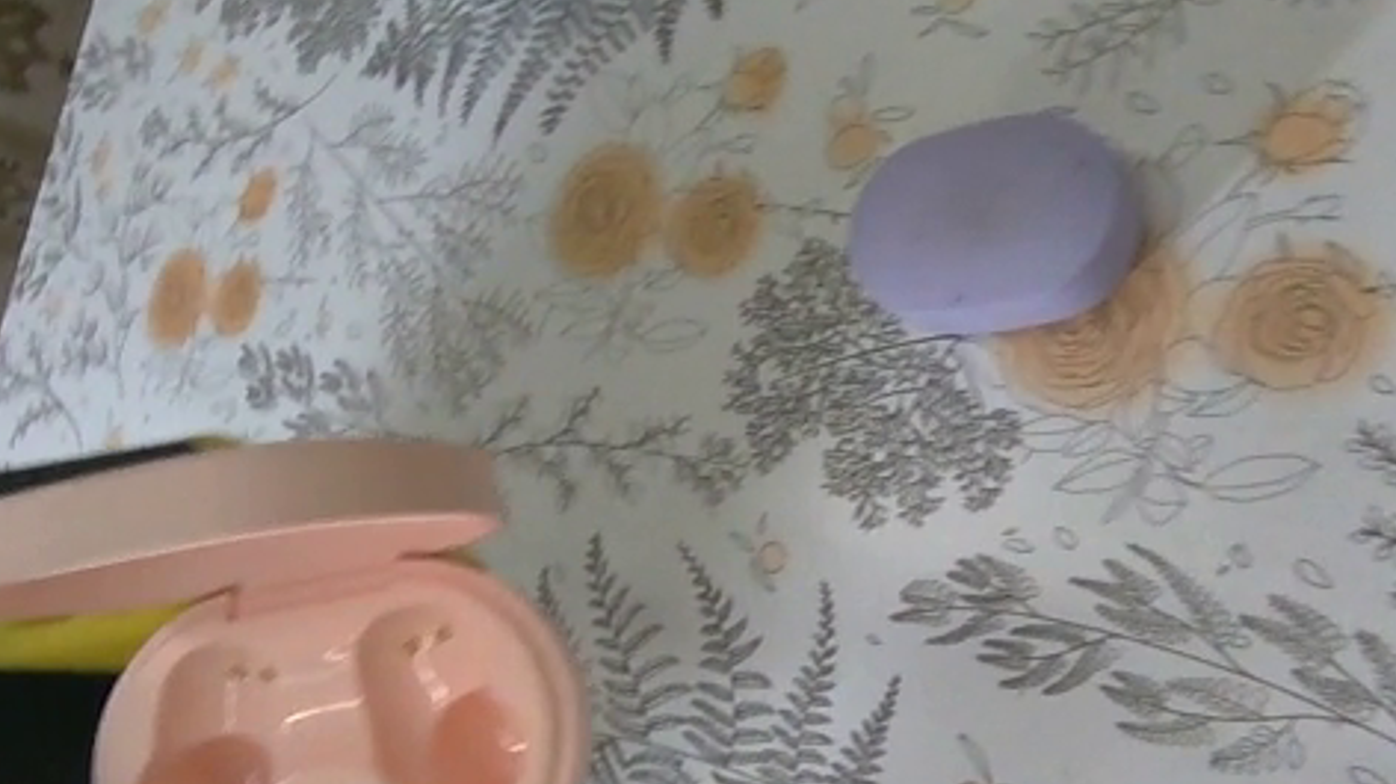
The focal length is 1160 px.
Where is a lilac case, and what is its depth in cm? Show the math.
Pixel: (995, 220)
Endpoints: (851, 256), (1144, 198)
Size in pixels = √((1144 − 851)² + (256 − 198)²) = 299 px
Real size ≈ 6.1 cm
Depth = focal length × real size ÷ size in pixels = 1160 × 6.1 ÷ 299 = 23.7 cm
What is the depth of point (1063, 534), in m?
0.24
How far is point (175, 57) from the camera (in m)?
0.47
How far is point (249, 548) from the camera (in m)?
0.13
